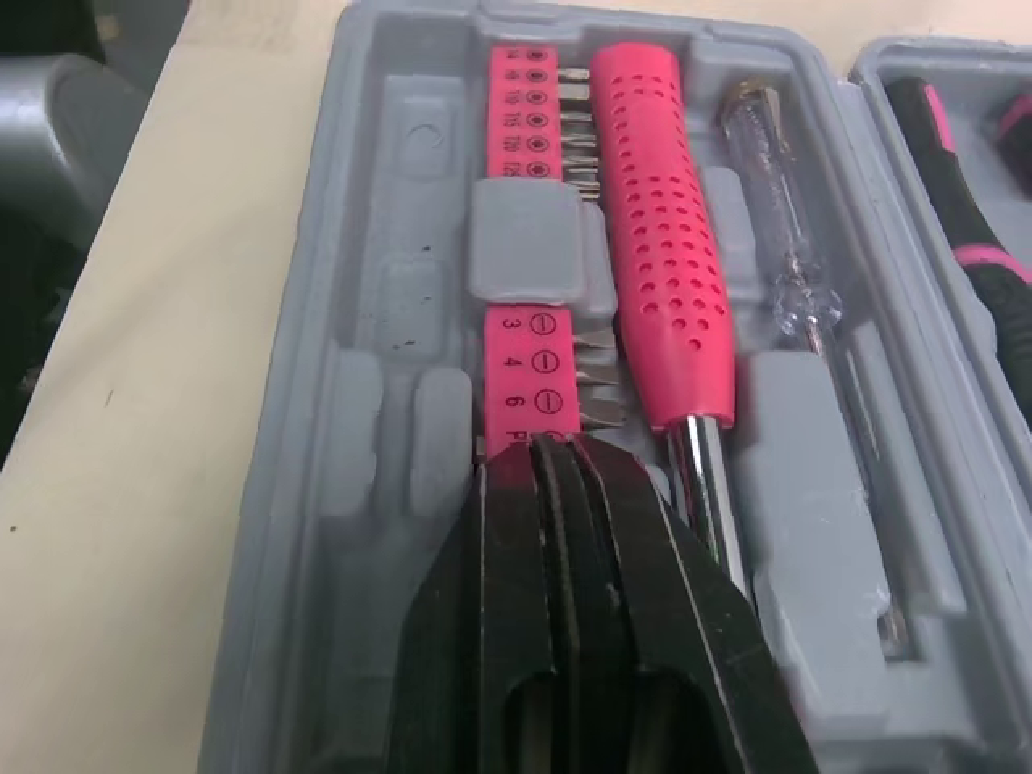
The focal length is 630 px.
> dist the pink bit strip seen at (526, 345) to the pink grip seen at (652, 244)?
0.034 m
